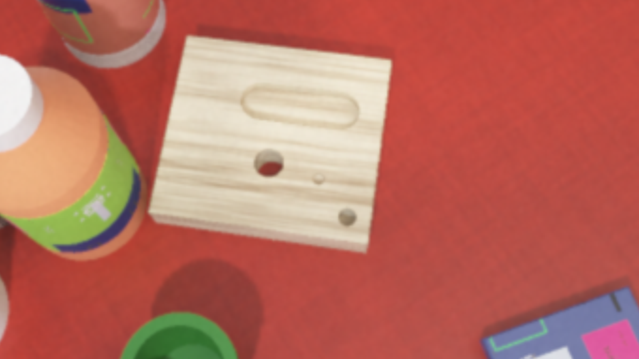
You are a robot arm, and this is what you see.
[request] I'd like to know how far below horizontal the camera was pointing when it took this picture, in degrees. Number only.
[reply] 73
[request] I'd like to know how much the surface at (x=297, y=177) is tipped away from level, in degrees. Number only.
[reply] 0
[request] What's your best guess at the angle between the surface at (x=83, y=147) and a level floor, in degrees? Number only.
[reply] 59
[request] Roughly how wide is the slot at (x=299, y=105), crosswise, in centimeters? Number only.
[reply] 1.8
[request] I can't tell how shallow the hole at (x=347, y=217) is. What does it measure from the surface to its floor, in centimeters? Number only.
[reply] 1.0
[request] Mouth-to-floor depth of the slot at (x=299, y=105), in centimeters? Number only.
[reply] 0.7
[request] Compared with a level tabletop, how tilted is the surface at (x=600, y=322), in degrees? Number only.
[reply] 0
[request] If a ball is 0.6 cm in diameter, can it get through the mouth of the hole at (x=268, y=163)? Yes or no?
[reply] yes
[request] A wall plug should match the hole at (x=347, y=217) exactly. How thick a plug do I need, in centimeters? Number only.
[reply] 0.8
